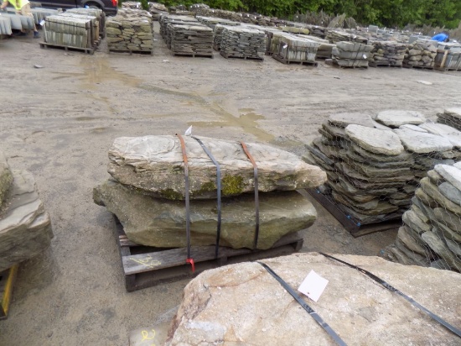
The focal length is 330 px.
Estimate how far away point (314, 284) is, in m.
2.078
